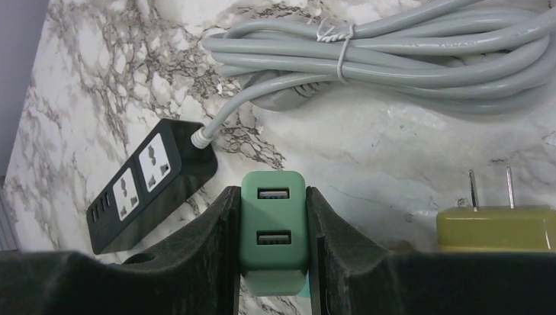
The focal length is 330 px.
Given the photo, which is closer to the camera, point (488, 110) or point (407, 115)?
point (488, 110)

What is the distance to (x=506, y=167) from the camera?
0.454 ft

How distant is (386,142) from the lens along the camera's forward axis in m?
0.172

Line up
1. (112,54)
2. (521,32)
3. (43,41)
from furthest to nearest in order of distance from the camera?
(43,41), (112,54), (521,32)

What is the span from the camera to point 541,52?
0.110 meters

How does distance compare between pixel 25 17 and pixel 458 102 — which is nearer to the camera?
pixel 458 102

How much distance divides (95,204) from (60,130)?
21.5 cm

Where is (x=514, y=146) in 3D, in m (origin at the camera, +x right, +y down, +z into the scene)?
(0.101, -0.005, 0.137)

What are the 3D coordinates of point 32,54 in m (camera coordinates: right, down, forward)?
(-0.429, -0.180, 0.581)

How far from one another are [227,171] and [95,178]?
0.221 meters

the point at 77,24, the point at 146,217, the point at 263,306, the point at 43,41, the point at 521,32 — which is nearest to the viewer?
the point at 263,306

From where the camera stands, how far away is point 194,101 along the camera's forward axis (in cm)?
27.6

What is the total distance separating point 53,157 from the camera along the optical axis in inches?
18.67

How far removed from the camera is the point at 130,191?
272 mm

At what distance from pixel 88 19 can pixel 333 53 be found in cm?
40.6

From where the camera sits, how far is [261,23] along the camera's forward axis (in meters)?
0.194

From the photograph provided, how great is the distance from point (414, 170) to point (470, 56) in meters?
0.059

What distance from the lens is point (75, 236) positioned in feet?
1.348

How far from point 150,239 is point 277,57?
0.221m

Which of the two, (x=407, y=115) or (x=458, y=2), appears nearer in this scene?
(x=458, y=2)

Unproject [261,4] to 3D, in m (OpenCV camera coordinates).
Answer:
(-0.012, -0.110, 0.235)

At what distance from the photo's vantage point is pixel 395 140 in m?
0.169

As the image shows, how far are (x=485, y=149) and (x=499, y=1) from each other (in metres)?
0.066
